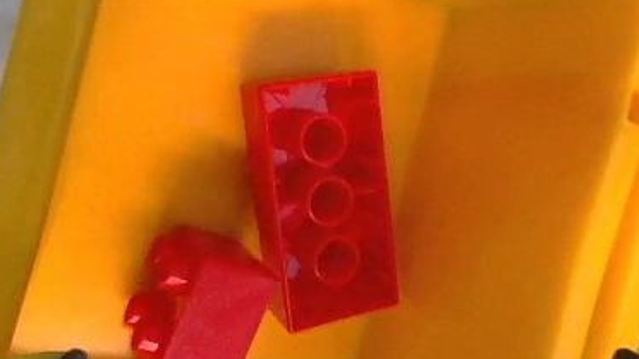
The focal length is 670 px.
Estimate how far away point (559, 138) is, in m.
0.15
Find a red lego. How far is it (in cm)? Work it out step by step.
Pixel: (313, 127)
Opposite edges: (308, 79), (337, 320)
Apparent size = √((337 - 308)² + (320 - 79)²) = 243 px
Real size ≈ 6.3 cm
Distance = focal length · real size / apparent size = 670 · 6.3 / 243 = 17.4 cm
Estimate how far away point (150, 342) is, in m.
0.16
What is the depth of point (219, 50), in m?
0.18
